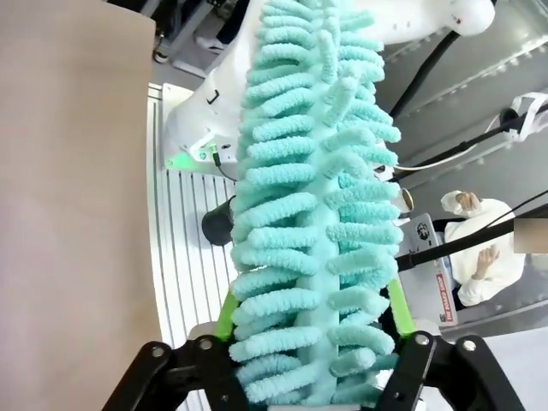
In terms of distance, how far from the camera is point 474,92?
187.5 cm

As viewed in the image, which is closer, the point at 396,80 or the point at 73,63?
the point at 73,63

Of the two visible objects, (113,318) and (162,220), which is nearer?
(113,318)

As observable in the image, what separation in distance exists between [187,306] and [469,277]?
4.628ft

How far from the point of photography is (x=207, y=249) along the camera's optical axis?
66.7 cm

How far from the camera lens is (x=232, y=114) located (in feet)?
1.840

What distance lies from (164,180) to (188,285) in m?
0.229

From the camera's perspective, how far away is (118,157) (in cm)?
42.5

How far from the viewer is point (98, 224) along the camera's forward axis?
1.215ft

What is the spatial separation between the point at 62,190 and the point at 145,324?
209 millimetres

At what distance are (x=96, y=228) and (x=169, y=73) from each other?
4.505 ft

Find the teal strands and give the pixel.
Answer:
(312, 248)

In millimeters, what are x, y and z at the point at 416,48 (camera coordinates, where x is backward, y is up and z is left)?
(-2082, 1302, -1150)

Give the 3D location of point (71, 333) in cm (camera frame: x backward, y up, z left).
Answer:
(-29.2, -14.6, 23.9)

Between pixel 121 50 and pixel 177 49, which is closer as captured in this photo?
pixel 121 50

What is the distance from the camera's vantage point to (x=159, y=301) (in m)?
0.538

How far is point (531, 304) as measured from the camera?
2.158 meters

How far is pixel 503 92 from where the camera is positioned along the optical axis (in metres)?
1.730
